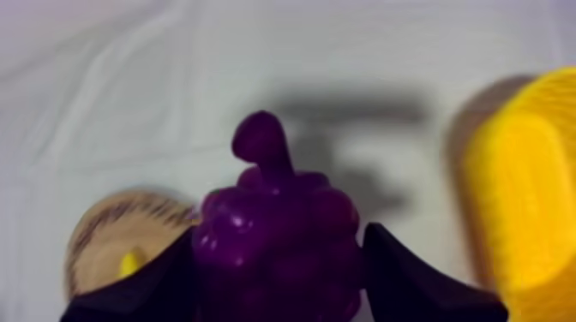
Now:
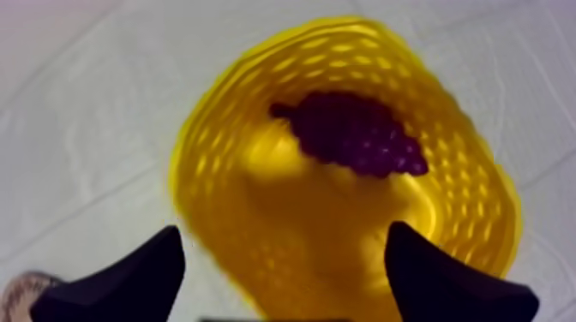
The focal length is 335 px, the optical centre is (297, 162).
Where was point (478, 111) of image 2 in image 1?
out of view
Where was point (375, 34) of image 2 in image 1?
out of view
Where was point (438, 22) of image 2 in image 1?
out of view
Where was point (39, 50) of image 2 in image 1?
out of view
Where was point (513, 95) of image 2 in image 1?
out of view
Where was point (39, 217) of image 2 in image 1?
[195, 132]
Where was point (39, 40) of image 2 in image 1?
out of view
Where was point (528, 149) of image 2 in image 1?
out of view
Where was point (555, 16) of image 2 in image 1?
out of view
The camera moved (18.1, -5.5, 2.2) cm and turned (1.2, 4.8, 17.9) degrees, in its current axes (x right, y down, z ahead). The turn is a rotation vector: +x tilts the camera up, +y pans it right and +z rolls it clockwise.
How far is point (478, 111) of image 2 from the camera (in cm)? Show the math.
Match in image 1: out of view, so can't triangulate
Depth ≈ 28.3 cm
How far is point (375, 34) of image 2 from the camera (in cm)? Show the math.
Match in image 1: out of view, so can't triangulate
Depth ≈ 19.9 cm
